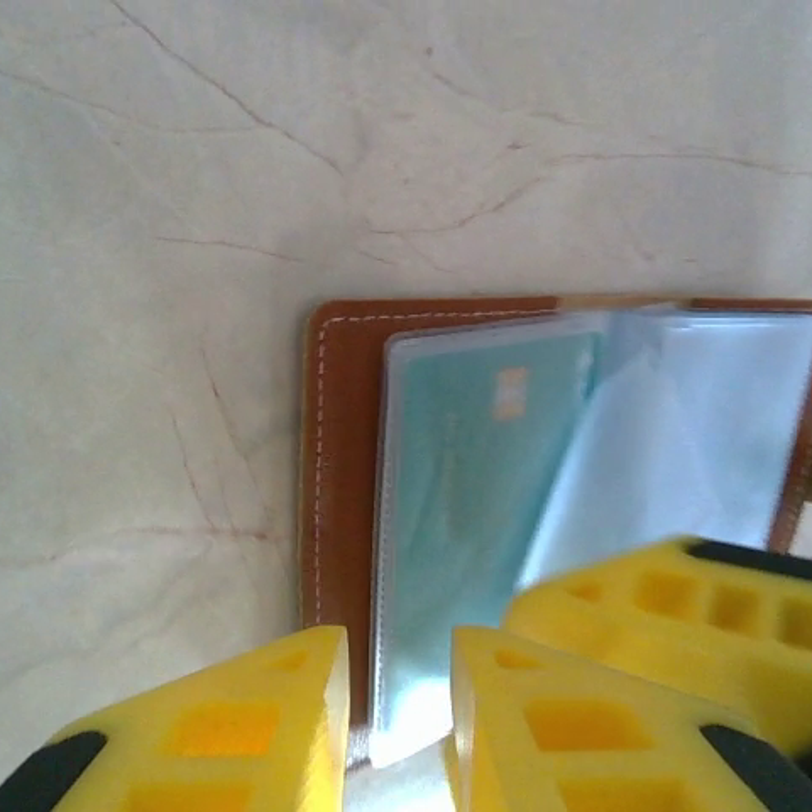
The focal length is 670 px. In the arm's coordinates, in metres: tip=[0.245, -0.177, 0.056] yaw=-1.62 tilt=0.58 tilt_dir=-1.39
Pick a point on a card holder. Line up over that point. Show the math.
Card holder: pixel (342, 457)
Going straight down, the gripper lands at: (277, 532)
Gap right in the image ≈ 0.012 m
Gap up in the image ≈ 0.015 m
Image right, in the arm's axes = (cos(yaw), sin(yaw)) = (cos(-1.62), sin(-1.62)) = (-0.049, -0.999)
Image up, in the arm's axes = (-sin(yaw), cos(yaw)) = (0.999, -0.049)
Move = gap right × image right + gap up × image up = 0.012 × (-0.049, -0.999) + 0.015 × (0.999, -0.049) = (0.014, -0.013) m
Target = tip + move = (0.245, -0.177) + (0.014, -0.013) = (0.259, -0.190) m
Length of the move = √(0.014² + (-0.013)²) = 0.019 m
Lined up already (within 0.02 m)? 0.019 < 0.02, so yes
